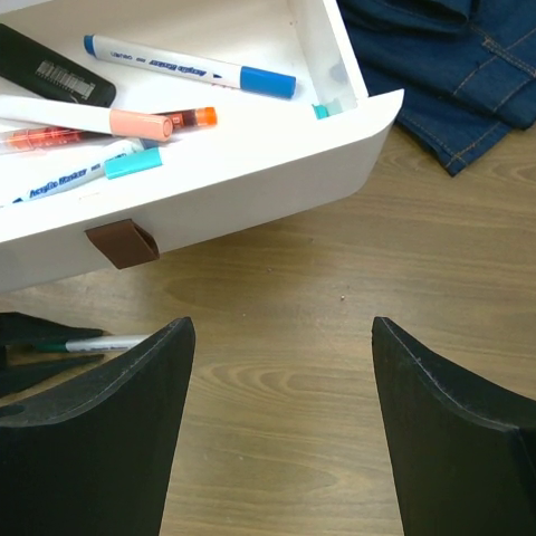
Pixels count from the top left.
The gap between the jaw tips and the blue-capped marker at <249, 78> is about 15.8 cm.
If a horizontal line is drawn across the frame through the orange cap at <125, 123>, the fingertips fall below it.
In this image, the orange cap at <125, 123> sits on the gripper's left.
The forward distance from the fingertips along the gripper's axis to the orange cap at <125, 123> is 12.3 cm.
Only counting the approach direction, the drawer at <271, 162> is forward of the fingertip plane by 6.6 cm.
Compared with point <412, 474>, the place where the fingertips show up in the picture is higher.
